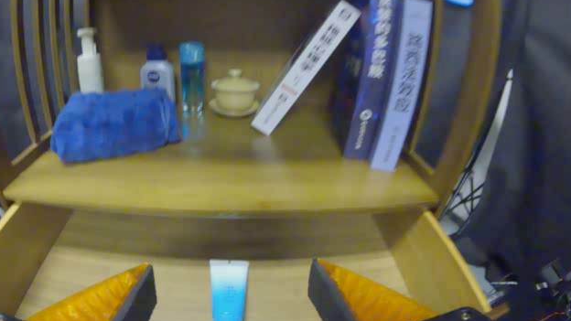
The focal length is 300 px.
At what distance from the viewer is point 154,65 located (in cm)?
46.5

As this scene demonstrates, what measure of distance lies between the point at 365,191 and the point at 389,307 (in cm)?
25.5

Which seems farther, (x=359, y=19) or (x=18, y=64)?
(x=359, y=19)

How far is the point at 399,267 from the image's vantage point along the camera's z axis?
374 mm

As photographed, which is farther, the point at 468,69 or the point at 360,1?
the point at 360,1

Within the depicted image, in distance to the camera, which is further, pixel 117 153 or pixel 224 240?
pixel 224 240

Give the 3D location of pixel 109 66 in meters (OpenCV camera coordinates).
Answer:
(-0.336, -0.214, 0.484)

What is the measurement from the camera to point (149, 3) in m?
0.440

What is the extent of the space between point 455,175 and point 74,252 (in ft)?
1.637

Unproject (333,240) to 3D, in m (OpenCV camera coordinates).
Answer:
(0.073, 0.133, 0.421)

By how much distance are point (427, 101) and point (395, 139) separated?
0.086 m

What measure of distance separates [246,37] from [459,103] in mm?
400

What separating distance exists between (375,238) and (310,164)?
0.566 ft

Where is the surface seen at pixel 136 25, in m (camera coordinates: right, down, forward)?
(-0.267, -0.294, 0.456)

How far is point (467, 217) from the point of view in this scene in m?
1.212

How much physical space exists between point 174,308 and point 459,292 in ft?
1.038

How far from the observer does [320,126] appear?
0.521 m

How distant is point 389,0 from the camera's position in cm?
30.1

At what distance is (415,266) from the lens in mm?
341

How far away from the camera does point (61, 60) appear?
0.349 metres

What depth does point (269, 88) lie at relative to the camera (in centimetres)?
58.1
